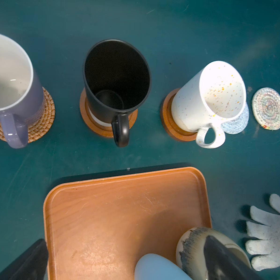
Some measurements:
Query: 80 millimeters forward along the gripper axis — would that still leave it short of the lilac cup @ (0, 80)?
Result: yes
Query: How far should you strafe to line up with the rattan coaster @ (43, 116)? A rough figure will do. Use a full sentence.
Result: The TCP must translate sideways to align with the rattan coaster @ (43, 116), by 0.13 meters left.
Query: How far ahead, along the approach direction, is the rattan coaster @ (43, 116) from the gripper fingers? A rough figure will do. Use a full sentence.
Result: The gripper's remaining advance to be level with the rattan coaster @ (43, 116) is 0.20 meters.
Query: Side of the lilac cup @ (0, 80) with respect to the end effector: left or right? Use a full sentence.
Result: Horizontally, the lilac cup @ (0, 80) is offset from the gripper to the left.
